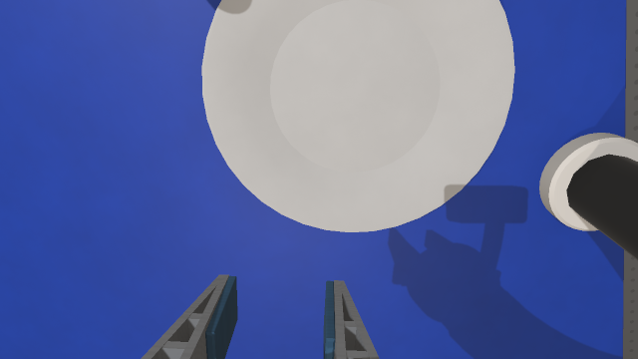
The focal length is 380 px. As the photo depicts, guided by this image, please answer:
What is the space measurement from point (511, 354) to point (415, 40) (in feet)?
1.193

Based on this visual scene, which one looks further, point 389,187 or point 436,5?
point 389,187

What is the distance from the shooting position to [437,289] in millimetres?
407

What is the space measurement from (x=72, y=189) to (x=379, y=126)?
307 mm

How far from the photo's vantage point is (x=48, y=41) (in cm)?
33.0

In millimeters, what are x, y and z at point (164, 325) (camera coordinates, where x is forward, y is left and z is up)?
(437, 176, -167)

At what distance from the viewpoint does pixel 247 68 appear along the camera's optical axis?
32.2cm

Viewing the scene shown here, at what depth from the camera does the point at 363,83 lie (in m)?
0.330

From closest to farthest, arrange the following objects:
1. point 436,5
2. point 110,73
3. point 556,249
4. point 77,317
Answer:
point 436,5, point 110,73, point 556,249, point 77,317

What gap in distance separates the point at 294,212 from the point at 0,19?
0.300 meters

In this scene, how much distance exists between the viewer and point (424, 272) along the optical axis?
40.0 centimetres

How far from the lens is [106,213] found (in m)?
0.388

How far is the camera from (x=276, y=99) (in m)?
0.337

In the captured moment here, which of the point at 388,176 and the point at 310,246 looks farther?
the point at 310,246

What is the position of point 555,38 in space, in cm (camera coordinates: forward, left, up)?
(31.5, -19.5, 11.6)

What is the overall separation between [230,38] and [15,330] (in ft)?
1.409

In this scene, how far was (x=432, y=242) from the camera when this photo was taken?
38.7cm
